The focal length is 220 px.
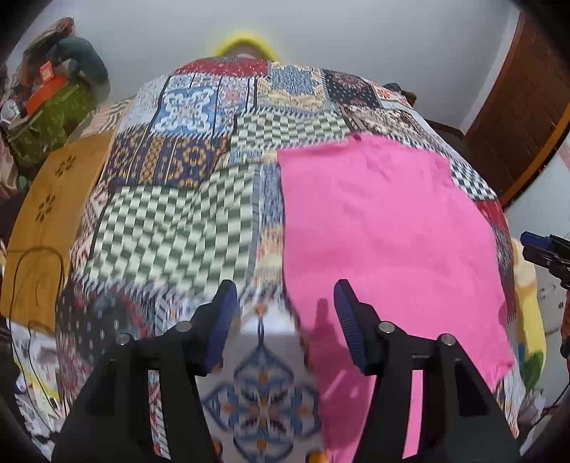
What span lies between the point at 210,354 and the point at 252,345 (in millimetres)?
107

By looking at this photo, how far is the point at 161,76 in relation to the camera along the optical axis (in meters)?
0.39

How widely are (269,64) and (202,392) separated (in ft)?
2.20

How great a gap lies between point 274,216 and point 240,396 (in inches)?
6.96

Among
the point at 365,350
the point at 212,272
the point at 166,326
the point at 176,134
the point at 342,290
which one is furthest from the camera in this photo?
the point at 176,134

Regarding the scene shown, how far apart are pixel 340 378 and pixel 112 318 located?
0.22m

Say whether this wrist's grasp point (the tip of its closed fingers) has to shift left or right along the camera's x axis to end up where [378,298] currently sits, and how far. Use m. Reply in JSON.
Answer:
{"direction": "right", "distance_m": 0.076}

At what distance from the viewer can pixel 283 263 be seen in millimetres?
180

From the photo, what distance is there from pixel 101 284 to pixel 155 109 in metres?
0.38

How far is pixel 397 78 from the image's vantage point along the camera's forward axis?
115.4 cm

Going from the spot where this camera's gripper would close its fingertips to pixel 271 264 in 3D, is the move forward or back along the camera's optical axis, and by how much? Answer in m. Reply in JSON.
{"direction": "forward", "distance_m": 0.058}

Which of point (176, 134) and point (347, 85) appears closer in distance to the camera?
point (176, 134)

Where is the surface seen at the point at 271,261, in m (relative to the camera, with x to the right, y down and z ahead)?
(-0.013, 0.028, 0.191)

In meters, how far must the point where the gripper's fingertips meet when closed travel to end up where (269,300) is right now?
0.05

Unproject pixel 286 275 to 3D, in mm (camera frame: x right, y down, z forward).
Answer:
(1, 36, 174)

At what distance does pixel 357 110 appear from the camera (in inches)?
17.13

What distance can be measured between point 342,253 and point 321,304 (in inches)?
1.78

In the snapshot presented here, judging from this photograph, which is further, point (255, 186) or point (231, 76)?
point (231, 76)

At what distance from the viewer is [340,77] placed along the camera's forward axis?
0.48m

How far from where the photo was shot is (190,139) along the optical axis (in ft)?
1.18

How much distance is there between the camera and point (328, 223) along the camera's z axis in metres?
0.19

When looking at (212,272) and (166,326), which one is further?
(212,272)

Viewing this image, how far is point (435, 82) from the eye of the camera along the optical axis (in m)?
1.14

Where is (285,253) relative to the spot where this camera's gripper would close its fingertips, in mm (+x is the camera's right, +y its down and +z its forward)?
(0, -15, 53)

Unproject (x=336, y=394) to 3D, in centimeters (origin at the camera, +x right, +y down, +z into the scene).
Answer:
(3.6, 11.8, 12.2)

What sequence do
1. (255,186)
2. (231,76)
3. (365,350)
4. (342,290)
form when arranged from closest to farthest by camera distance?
(365,350) → (342,290) → (255,186) → (231,76)

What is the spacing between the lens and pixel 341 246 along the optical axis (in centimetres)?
17.7
